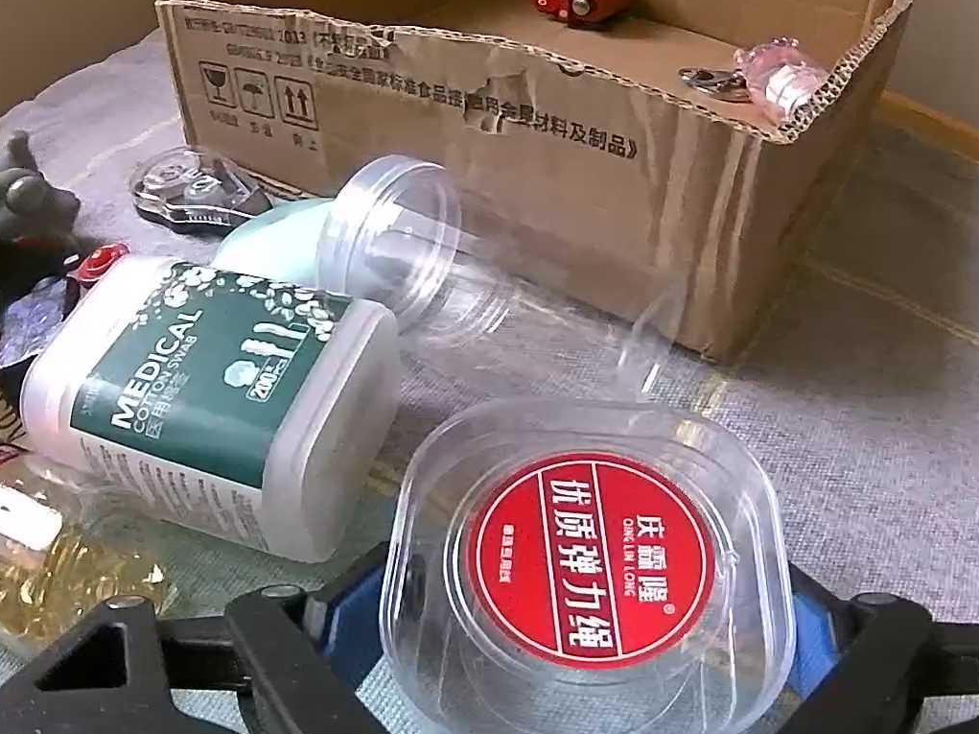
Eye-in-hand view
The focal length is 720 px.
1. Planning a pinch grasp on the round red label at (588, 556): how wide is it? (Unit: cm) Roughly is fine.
About 4 centimeters.
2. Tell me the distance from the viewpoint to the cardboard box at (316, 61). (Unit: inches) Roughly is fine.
8 inches or so.
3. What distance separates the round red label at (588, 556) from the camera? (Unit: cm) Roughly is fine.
The camera is 12 centimeters from the round red label at (588, 556).
